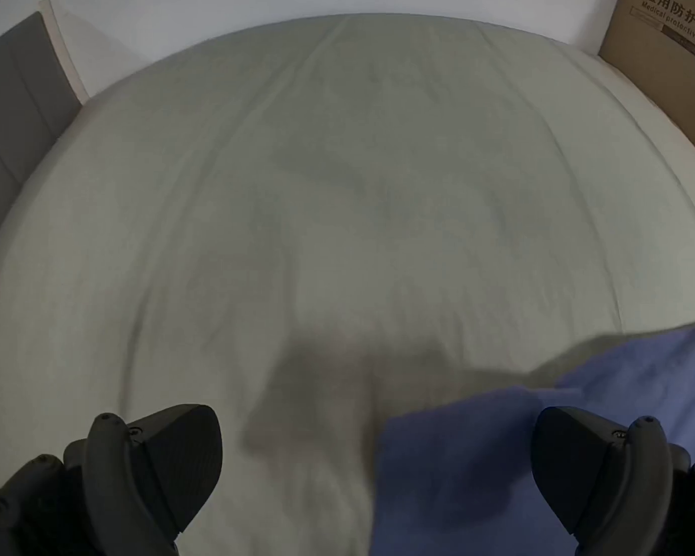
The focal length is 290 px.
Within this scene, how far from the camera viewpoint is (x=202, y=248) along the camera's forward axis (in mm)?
151

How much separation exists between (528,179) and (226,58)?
18.06 inches

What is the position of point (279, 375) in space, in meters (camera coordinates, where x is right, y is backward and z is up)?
(-0.029, -0.115, -0.041)

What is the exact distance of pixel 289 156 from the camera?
0.184 m

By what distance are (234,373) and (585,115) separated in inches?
16.03

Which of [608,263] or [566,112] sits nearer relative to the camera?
[608,263]

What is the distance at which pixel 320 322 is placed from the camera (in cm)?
12.5

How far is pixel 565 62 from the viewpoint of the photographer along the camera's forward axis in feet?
1.052

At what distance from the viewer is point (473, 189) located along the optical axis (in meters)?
0.158

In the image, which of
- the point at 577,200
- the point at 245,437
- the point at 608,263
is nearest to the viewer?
the point at 245,437

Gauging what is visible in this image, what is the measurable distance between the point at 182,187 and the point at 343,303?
152 mm

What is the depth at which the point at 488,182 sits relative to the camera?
16.0 centimetres

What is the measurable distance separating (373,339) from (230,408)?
7.0cm

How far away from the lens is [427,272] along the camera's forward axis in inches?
5.24

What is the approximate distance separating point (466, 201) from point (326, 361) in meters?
0.118

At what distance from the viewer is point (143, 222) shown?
6.67 inches

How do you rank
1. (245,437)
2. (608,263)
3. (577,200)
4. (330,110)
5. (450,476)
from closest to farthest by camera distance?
(450,476), (245,437), (608,263), (577,200), (330,110)

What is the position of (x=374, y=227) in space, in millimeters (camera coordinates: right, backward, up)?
(14, -149, 27)

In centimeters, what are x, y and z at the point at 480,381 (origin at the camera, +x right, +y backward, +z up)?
(5.5, -10.6, -4.4)

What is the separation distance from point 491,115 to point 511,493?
0.876 feet

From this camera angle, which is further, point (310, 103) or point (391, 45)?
point (391, 45)

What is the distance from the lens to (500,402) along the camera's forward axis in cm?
8.9

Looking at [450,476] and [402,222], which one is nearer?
[450,476]
